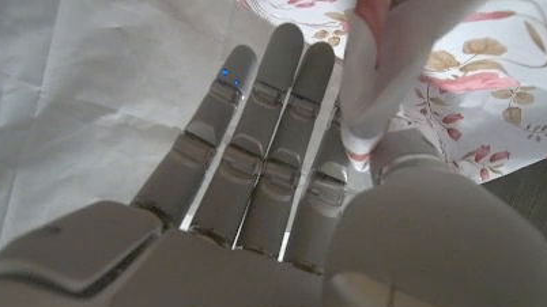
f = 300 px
i need the depth for the point at (27, 208)
Answer in inches.
Around 16.6 inches.
Distance of the point at (193, 82) from camera < 8 inches?
No.
Compute the depth of the point at (114, 169) in camera coordinates. Answer in inches.
Around 18.2 inches.
Give me the direct distance from the point at (134, 25) to the point at (124, 3). Answer in inches.
Around 1.2 inches.
Work out how far the point at (106, 65) is from the camera's viewpoint. Answer in inches.
Around 18.3 inches.
What's the distance to the point at (124, 3) from the camera position? Answer in inches.
Around 18.6 inches.
Distance of the point at (188, 60) from the lens? Answer in inches.
Around 20.5 inches.
